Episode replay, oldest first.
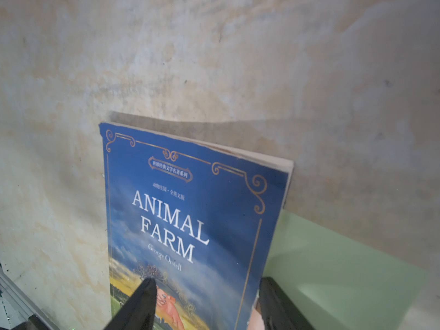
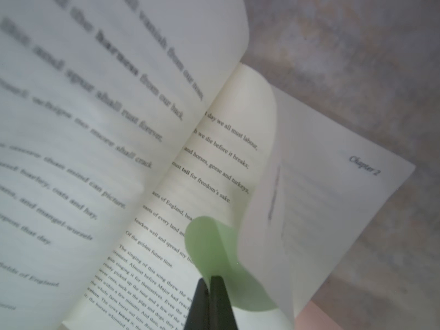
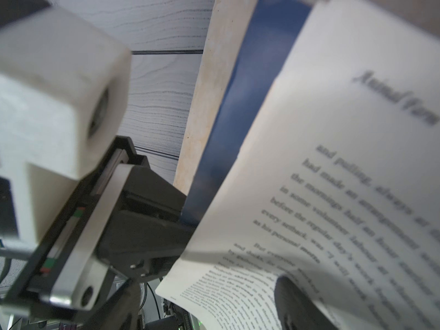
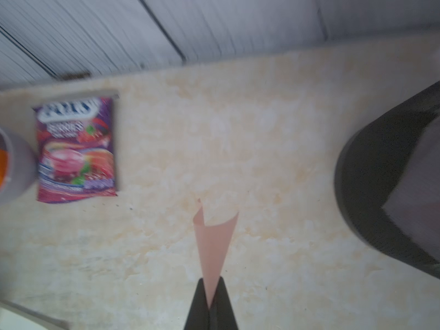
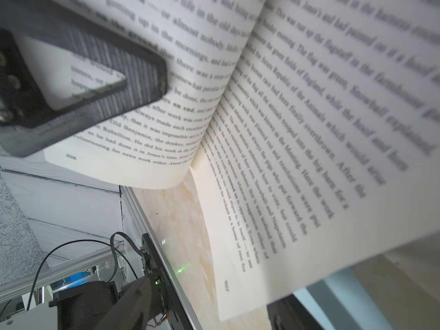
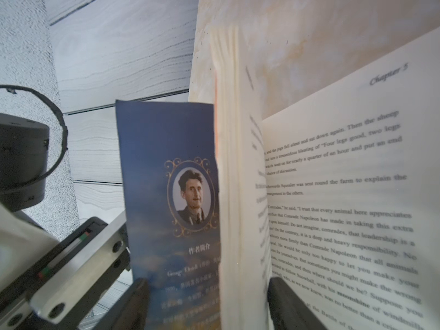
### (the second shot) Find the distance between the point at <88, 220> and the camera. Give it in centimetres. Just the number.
8.4

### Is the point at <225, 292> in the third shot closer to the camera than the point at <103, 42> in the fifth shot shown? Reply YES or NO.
NO

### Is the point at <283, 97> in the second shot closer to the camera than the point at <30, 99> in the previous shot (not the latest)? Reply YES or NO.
NO

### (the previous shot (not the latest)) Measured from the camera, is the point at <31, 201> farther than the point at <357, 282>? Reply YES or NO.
YES

